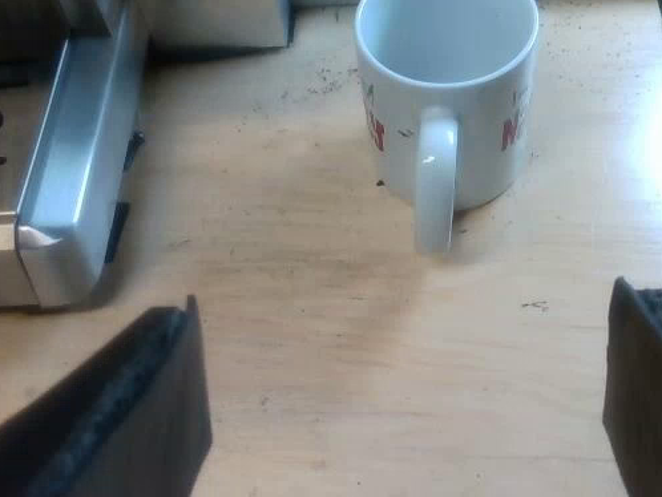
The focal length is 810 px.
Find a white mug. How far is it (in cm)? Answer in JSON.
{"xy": [451, 72], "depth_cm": 42.7}
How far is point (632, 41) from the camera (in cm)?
47.2
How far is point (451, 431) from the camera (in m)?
0.347
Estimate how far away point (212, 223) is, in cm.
41.5
